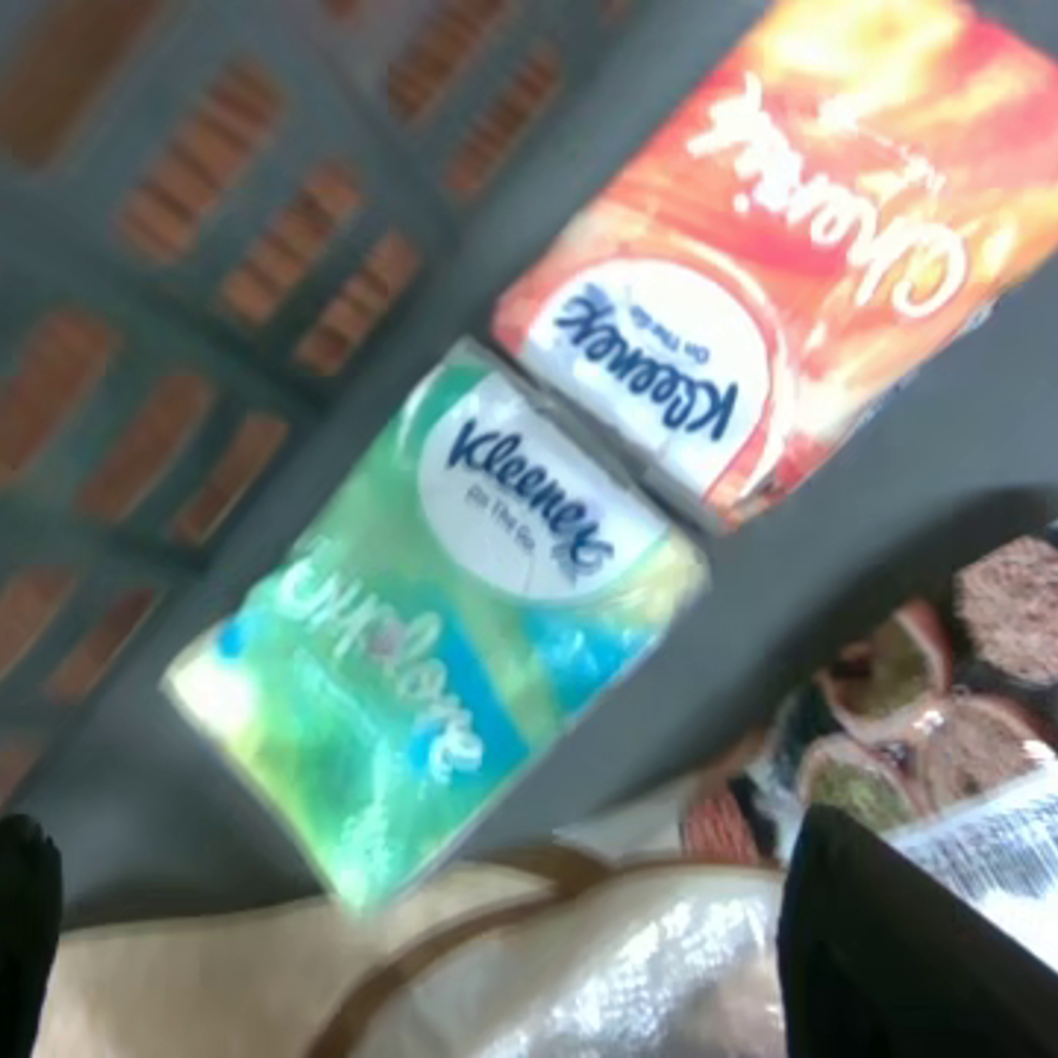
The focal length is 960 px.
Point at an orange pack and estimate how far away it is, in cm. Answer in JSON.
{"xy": [880, 163], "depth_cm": 13.2}
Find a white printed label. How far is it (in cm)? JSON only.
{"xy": [645, 342], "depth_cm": 14.0}
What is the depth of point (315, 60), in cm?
11.6
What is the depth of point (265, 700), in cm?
15.4
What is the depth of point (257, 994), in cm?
16.6
